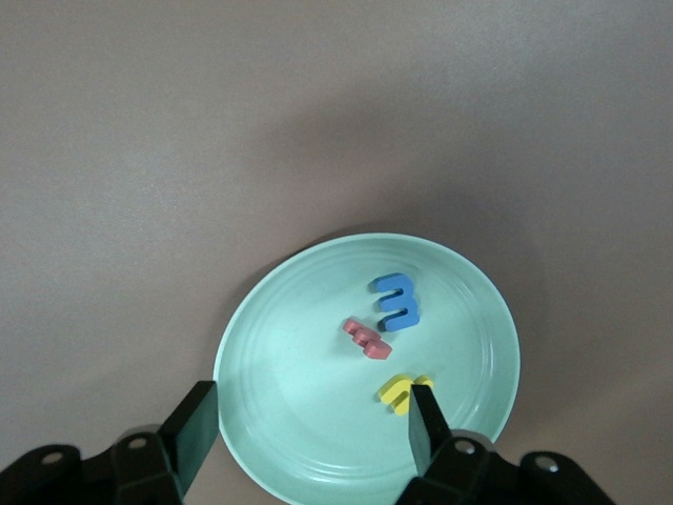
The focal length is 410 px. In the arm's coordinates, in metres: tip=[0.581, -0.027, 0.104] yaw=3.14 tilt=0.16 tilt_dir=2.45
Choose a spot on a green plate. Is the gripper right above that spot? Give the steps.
Green plate: at (305, 316)
Going straight down, the gripper lands at: (304, 321)
Error right in the image ~ 0.001 m
Error up in the image ~ 0.004 m
Image right, in the arm's axes = (cos(yaw), sin(yaw)) = (cos(3.14), sin(3.14)) = (-1.000, 0.002)
Image up, in the arm's axes = (-sin(yaw), cos(yaw)) = (-0.002, -1.000)
Move = error right * image right + error up * image up = 0.001 * (-1.000, 0.002) + 0.004 * (-0.002, -1.000) = (-0.001, -0.004) m
New position = tip + move = (0.581, -0.027) + (-0.001, -0.004) = (0.580, -0.031) m
Distance to move = sqrt((-0.001)**2 + (-0.004)**2) = 0.004 m
Lined up (within 0.02 m)? 0.004 < 0.02, so yes
